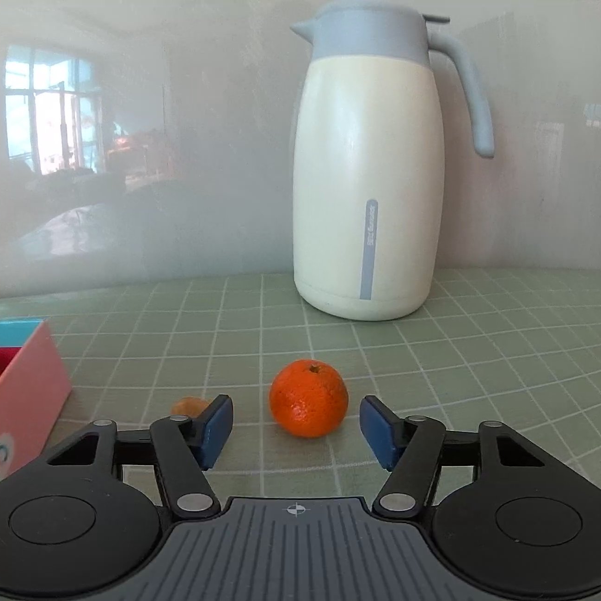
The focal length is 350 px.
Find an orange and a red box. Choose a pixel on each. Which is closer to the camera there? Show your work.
Orange: pixel (309, 398), depth ≈ 16.8 cm
Red box: pixel (15, 407), depth ≈ 13.9 cm
Compare the depths: 13.9 < 16.8
Answer: red box
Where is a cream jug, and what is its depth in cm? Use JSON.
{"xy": [369, 184], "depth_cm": 22.9}
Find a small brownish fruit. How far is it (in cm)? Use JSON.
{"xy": [189, 406], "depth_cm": 16.9}
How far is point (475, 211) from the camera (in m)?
0.372
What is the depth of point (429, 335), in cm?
26.6
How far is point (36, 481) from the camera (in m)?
0.055
